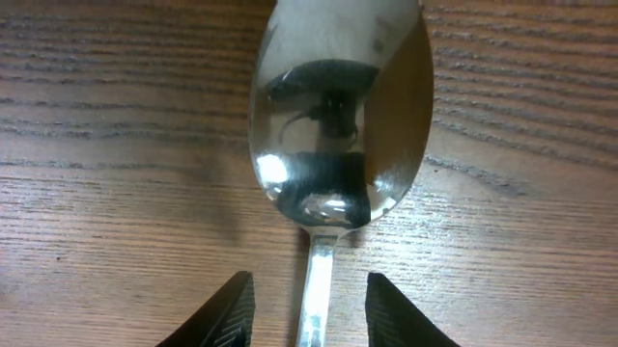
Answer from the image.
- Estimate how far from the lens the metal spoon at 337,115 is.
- Looks like 7.4 centimetres.
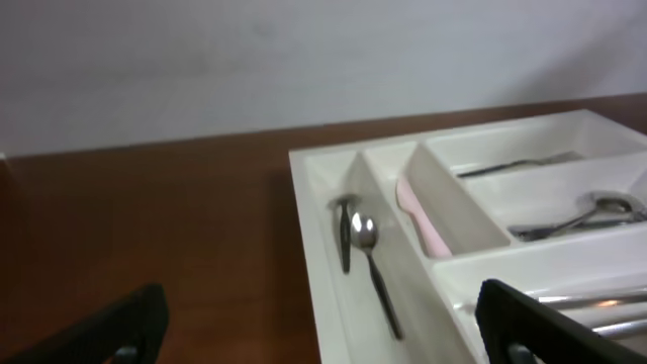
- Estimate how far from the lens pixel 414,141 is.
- Looks like 43.3 centimetres.
